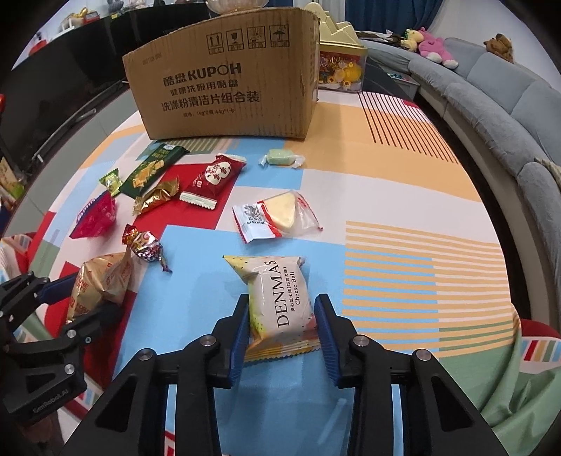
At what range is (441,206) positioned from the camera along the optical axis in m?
0.170

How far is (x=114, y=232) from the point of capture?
0.566 ft

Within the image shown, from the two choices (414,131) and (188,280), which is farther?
(414,131)

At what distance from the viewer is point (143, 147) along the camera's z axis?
262 millimetres

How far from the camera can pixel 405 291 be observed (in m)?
0.130

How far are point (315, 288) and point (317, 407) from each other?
0.250 ft

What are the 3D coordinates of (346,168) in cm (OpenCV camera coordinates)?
(6.1, -7.2, 19.9)

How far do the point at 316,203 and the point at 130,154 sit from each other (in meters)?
0.301

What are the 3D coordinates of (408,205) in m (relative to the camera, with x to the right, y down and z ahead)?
(0.113, -0.033, 0.171)

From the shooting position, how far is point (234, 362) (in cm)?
6.9

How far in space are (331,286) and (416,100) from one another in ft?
6.215

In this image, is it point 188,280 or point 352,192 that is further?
point 352,192

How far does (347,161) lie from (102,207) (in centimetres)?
24.6

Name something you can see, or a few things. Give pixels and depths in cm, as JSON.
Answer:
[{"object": "brown cardboard box", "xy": [228, 79], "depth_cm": 16.6}]

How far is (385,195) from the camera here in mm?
178

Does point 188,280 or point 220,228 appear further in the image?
point 220,228

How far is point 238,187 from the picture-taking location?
0.621ft

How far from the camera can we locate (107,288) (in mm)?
106
